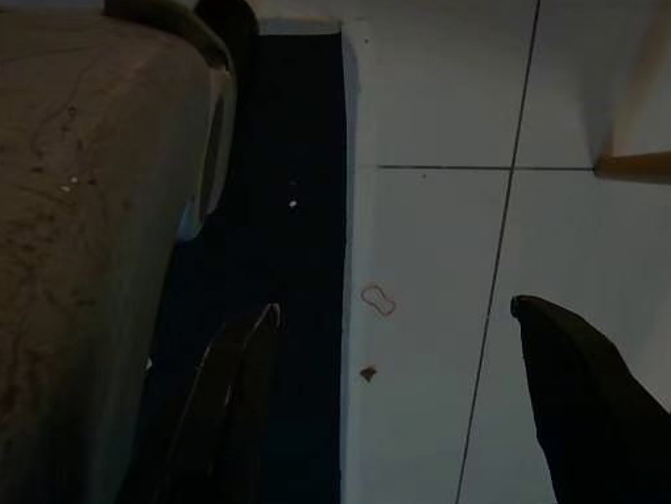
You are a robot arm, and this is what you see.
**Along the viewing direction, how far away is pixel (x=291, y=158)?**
Around 600 millimeters.

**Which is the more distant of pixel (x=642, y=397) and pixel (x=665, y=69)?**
Pixel (x=665, y=69) sits farther back.

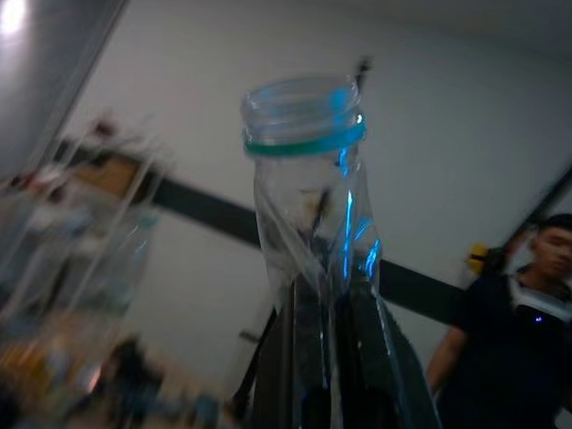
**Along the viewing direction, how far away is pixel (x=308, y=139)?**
Around 104 millimeters.

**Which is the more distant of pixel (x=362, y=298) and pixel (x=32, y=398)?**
Pixel (x=32, y=398) sits farther back.

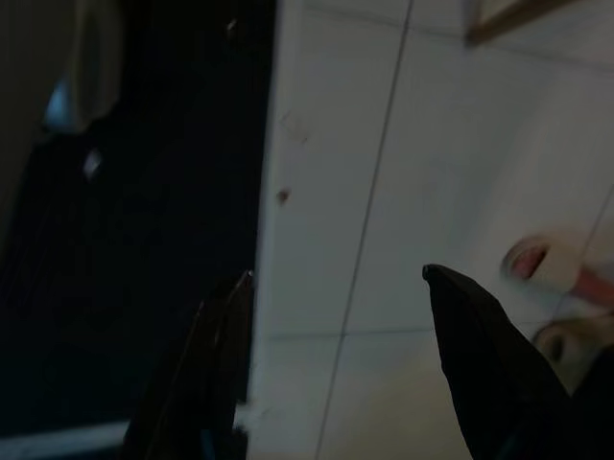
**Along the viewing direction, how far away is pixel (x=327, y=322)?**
Around 810 millimeters.

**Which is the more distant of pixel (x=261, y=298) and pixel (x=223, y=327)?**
Pixel (x=261, y=298) sits farther back.

